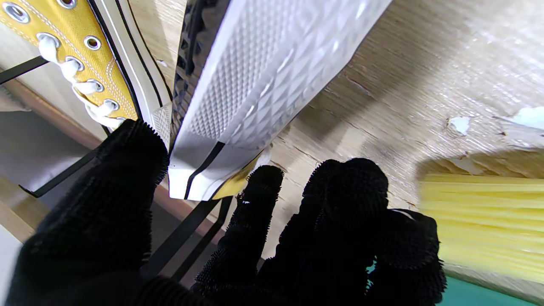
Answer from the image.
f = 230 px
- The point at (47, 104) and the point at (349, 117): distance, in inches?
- Approximately 26.9 inches
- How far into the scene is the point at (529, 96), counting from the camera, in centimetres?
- Approximately 8.1 centimetres
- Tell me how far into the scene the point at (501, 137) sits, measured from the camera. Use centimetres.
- Approximately 9.4 centimetres
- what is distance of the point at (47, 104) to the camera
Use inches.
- Approximately 20.6 inches
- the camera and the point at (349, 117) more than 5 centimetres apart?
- Yep
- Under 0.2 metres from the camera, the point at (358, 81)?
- Yep
